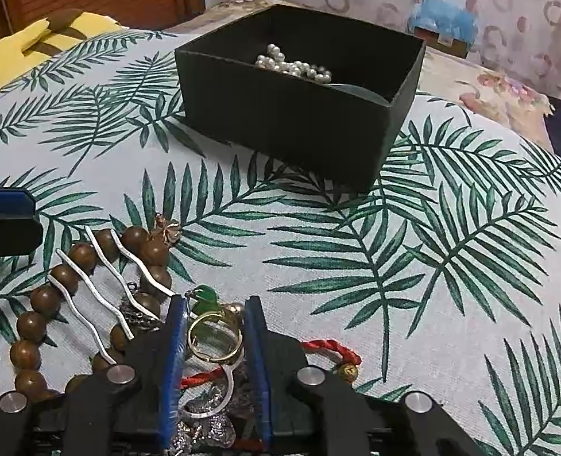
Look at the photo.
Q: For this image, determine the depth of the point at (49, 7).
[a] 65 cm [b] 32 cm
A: [a] 65 cm
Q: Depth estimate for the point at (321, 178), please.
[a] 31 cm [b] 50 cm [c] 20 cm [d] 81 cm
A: [c] 20 cm
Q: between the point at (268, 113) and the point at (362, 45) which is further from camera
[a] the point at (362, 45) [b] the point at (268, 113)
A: [a] the point at (362, 45)
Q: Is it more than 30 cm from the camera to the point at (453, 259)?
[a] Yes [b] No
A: [b] No
